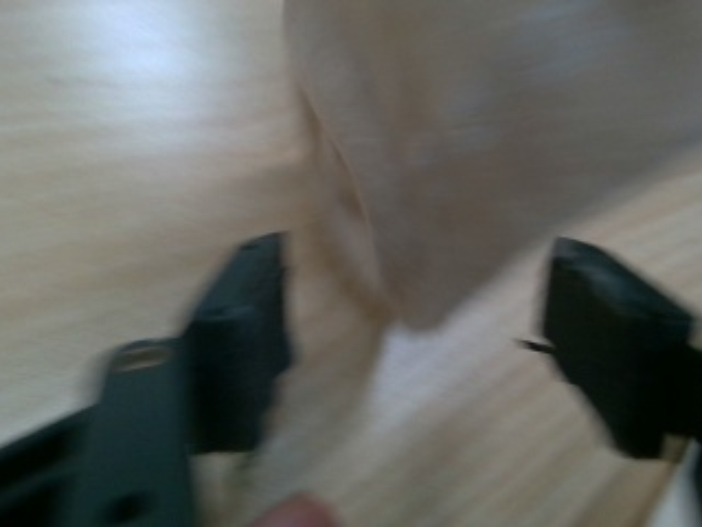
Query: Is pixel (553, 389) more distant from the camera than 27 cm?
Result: no
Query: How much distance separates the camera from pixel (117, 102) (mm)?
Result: 150 mm
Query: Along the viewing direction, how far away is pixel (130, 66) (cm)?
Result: 16.0 cm
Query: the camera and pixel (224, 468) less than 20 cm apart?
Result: yes
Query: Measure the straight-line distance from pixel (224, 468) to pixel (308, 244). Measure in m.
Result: 0.063 m
